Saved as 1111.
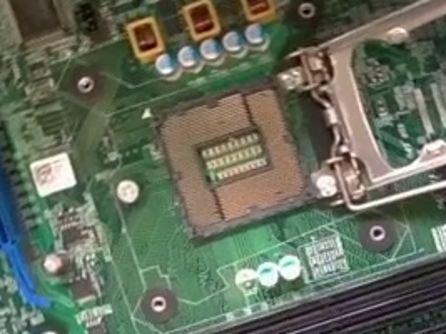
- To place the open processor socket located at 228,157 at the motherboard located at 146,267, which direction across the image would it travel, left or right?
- left
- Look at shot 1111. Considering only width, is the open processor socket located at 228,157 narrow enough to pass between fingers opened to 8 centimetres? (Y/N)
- Y
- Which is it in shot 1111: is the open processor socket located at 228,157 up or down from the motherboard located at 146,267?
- up
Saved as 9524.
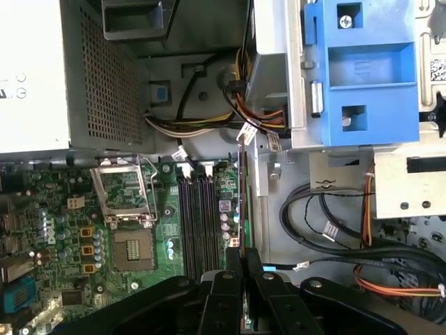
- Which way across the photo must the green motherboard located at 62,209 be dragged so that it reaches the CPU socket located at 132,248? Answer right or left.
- right
